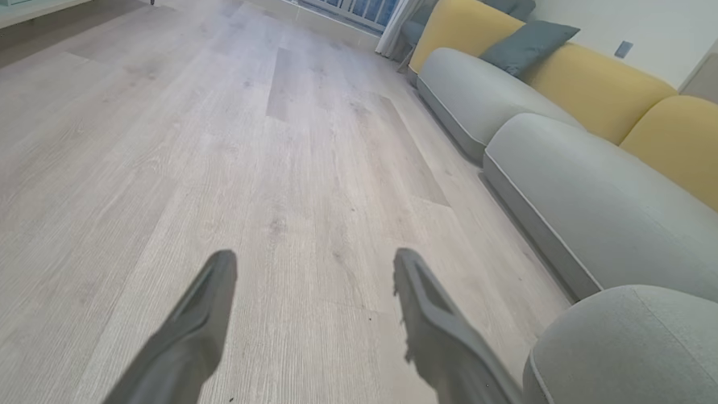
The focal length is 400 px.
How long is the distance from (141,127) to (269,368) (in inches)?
33.28

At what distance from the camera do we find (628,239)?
114.9 centimetres

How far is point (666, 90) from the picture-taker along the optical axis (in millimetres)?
1967

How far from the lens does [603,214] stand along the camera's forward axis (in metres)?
1.25

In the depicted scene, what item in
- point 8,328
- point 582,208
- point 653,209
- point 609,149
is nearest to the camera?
point 8,328

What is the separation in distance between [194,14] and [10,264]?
90.68 inches

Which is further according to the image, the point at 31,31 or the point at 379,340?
the point at 31,31

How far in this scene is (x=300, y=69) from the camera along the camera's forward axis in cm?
232.9

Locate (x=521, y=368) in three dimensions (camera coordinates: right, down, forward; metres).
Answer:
(0.367, 0.378, 0.907)

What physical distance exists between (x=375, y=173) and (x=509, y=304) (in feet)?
2.19

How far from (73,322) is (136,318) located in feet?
0.30

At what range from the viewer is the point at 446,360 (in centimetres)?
7.8

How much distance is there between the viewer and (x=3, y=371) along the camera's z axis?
482mm

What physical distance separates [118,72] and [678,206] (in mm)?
1914

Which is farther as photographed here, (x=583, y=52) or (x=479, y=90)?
(x=583, y=52)

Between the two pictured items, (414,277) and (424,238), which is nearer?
(414,277)

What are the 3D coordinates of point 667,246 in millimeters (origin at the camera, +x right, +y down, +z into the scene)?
(789, 115, 1051)

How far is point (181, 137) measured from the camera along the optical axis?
1.17 metres

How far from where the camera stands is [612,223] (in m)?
1.21

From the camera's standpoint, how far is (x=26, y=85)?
1.06 meters

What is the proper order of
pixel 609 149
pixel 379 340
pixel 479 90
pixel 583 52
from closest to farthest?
pixel 379 340 < pixel 609 149 < pixel 479 90 < pixel 583 52

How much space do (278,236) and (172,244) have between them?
255mm

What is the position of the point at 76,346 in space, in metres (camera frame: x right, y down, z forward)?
(-0.432, 0.221, 0.552)
